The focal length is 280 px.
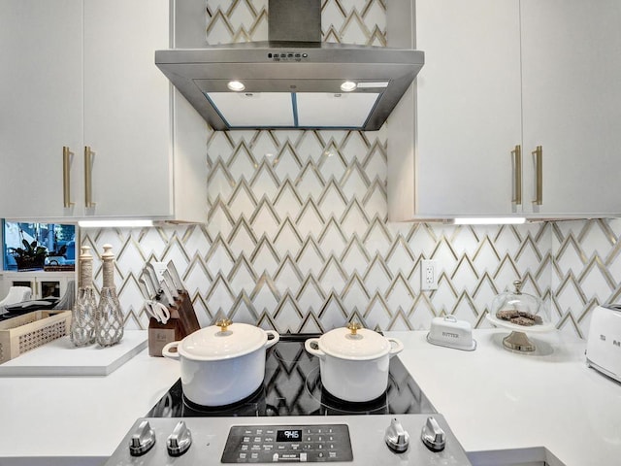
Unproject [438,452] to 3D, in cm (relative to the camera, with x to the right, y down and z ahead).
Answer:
(27, 46, 59)

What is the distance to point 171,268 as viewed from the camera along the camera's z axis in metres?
1.16

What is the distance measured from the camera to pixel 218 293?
1.26m

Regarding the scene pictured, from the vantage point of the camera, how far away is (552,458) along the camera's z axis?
60 cm

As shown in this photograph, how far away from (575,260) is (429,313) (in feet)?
2.07

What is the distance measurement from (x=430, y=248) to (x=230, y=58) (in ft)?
3.48

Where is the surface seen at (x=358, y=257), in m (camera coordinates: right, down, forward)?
(0.22, 0.11, 1.27)

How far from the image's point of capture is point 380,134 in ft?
4.10

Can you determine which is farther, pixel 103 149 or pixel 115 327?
pixel 115 327

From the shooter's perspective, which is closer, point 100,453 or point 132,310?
point 100,453

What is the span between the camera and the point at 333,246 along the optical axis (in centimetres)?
127

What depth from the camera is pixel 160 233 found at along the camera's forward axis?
1.24 meters

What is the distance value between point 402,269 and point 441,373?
0.46m

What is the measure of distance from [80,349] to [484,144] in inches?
62.9

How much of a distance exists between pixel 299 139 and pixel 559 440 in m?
1.23

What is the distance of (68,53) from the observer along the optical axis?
0.92m

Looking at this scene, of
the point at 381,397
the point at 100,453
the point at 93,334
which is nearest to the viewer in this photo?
the point at 100,453

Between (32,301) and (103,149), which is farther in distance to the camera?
(32,301)

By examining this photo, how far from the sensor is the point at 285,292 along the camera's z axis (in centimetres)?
127

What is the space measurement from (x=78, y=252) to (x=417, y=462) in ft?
4.73

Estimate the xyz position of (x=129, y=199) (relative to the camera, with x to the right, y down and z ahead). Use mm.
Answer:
(-583, -108, 908)

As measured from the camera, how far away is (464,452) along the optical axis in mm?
587

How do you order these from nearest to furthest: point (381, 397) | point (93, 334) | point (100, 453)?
point (100, 453) → point (381, 397) → point (93, 334)
